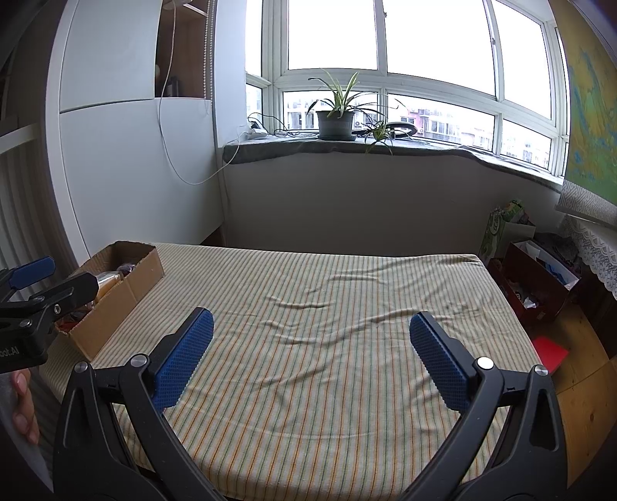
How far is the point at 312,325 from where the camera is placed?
313 millimetres

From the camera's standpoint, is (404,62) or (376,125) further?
(404,62)

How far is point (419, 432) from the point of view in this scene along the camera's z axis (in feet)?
0.53

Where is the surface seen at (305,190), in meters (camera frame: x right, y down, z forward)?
(-0.014, -0.187, 0.828)

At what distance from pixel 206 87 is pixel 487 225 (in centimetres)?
121.4

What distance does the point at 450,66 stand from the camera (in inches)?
40.82

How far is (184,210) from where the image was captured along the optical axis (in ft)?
2.27

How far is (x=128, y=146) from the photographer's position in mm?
419

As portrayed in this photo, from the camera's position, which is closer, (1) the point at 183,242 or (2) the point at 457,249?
(1) the point at 183,242

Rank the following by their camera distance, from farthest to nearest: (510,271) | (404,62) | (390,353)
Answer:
(404,62) → (510,271) → (390,353)

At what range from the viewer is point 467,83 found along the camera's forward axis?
3.489 ft

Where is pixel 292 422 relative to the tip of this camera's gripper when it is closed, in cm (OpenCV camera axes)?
(-1.8, 14.3, 5.9)

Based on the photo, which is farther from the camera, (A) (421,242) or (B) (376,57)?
(B) (376,57)

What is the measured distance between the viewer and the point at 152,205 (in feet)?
1.79

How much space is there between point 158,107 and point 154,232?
35.8cm

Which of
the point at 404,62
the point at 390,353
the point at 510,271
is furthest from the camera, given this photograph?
the point at 404,62

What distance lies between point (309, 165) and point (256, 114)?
0.72m

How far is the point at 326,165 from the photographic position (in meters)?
0.78

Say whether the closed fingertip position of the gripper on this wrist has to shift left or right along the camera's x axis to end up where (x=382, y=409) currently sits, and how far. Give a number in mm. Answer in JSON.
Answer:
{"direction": "right", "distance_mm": 75}

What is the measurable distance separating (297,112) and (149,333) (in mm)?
1511

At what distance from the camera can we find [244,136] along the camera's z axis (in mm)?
988

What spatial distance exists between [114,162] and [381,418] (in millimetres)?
670

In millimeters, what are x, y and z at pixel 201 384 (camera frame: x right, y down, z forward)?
(-125, 163, 219)

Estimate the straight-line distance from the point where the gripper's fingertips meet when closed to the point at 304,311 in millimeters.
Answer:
219

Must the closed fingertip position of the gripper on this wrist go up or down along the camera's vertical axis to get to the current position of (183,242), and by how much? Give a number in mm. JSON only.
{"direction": "up", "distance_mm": 42}

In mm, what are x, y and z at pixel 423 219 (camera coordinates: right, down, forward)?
(418, -91, 799)

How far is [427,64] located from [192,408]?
72.81 inches
